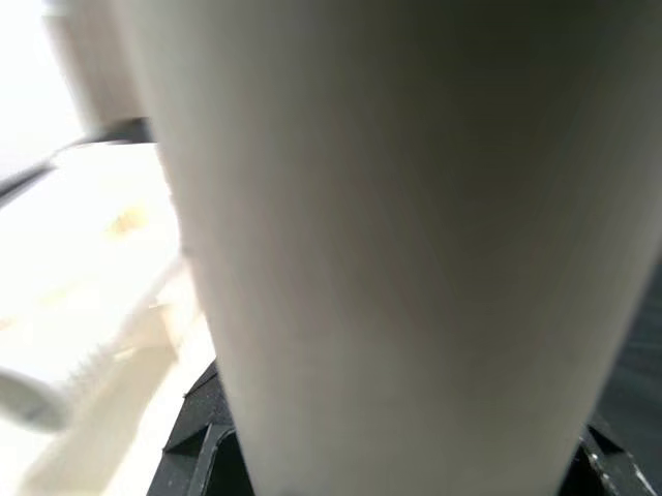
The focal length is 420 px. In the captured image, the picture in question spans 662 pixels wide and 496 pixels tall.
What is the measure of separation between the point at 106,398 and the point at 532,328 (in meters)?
0.240

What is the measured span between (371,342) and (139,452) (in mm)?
200

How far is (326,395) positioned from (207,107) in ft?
0.122

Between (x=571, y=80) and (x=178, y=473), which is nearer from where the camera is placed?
(x=571, y=80)

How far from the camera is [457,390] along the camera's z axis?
0.051 m

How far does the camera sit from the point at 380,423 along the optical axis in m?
0.055

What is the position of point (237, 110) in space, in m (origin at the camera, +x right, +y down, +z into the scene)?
(-0.010, -0.014, 0.043)

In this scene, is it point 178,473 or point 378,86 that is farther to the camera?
point 178,473

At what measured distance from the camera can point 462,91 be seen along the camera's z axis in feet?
0.131

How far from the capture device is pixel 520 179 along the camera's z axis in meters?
0.042

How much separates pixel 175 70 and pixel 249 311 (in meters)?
0.029

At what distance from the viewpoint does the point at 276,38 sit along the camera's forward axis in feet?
0.131

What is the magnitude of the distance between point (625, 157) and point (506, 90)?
0.015 metres

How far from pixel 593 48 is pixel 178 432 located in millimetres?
74

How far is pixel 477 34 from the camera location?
1.49 inches

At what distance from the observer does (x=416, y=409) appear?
2.08 inches

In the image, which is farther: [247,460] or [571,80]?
[247,460]

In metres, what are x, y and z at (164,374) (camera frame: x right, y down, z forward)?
(-0.092, 0.074, 0.232)

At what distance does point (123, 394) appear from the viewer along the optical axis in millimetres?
227

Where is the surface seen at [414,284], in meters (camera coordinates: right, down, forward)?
(0.009, 0.005, 0.046)

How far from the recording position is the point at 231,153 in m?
0.045
